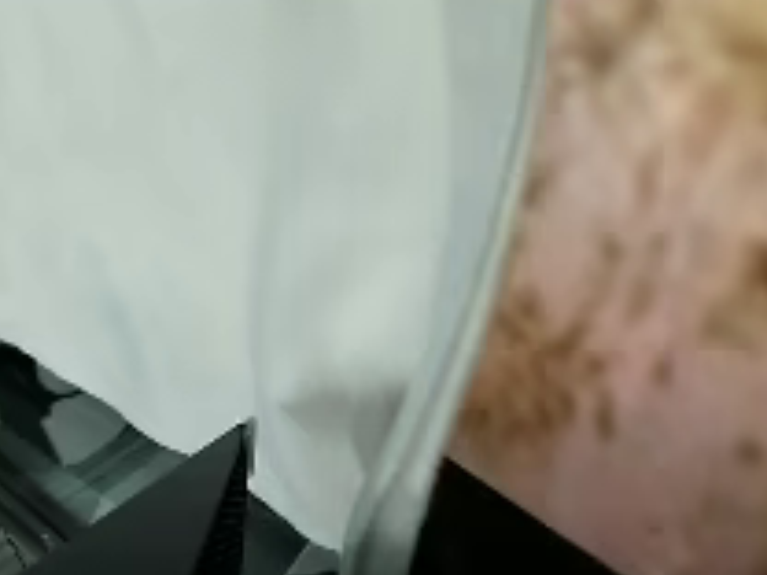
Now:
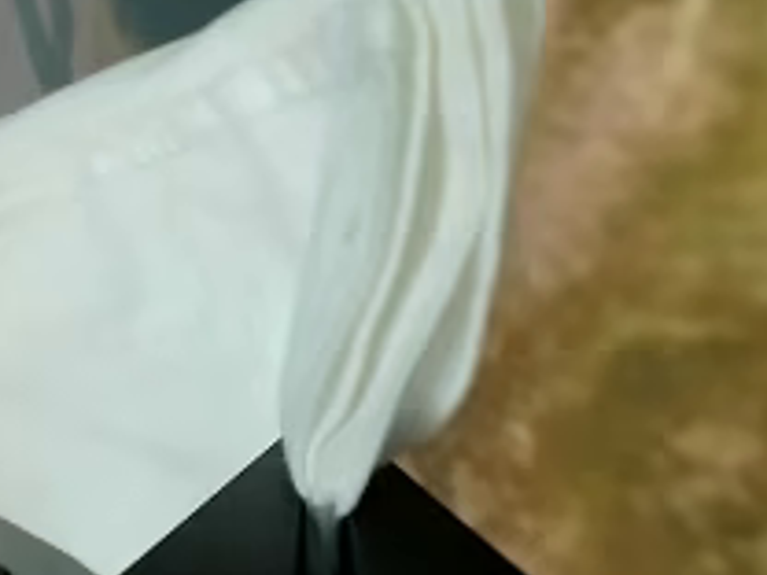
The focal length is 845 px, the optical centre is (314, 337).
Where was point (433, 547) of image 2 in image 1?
on the gripper
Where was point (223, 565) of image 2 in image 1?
on the gripper
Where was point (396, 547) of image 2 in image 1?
on the gripper
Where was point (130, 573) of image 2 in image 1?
on the gripper
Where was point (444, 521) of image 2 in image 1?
on the gripper
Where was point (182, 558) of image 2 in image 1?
on the gripper
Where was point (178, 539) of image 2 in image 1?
on the gripper
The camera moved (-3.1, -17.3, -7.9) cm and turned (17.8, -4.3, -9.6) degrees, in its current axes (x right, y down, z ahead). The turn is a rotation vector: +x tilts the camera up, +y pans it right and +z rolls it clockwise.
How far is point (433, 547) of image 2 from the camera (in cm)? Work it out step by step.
In image 1: it moves with the camera, so can't triangulate
Estimated depth ≈ 13.4 cm
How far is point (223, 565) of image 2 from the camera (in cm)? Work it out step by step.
In image 1: it moves with the camera, so can't triangulate
Estimated depth ≈ 12.9 cm
